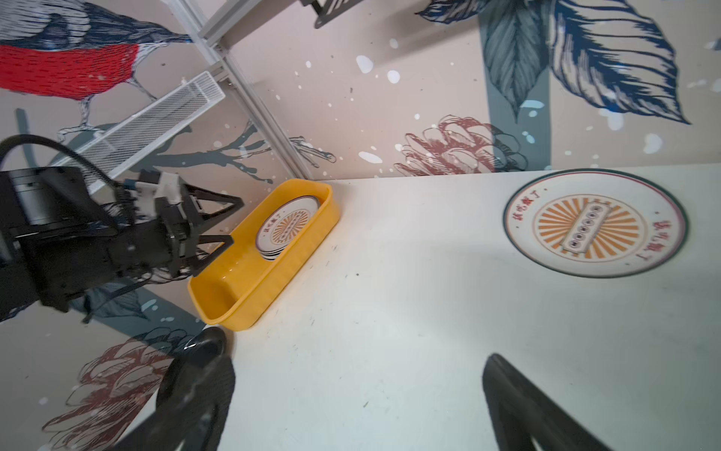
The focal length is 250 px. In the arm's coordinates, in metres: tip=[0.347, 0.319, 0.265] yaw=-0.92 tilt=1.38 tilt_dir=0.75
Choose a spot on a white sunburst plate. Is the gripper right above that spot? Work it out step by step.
White sunburst plate: pixel (594, 223)
Where the gripper would land: below the image
Gap right in the image ≈ 0.234 m
Gap up in the image ≈ 0.214 m
Image right, in the arm's axes = (cos(yaw), sin(yaw)) = (cos(-0.92), sin(-0.92)) = (0.606, -0.796)
Image up, in the arm's axes = (-sin(yaw), cos(yaw)) = (0.796, 0.606)
Move = gap right · image right + gap up · image up = 0.234 · (0.606, -0.796) + 0.214 · (0.796, 0.606) = (0.312, -0.057) m
Target = tip + move = (0.347, 0.319) + (0.312, -0.057) = (0.659, 0.262) m
Distance to move = √(0.312² + (-0.057)²) = 0.317 m
Lined up (within 0.02 m)? 0.317 ≥ 0.02, so no
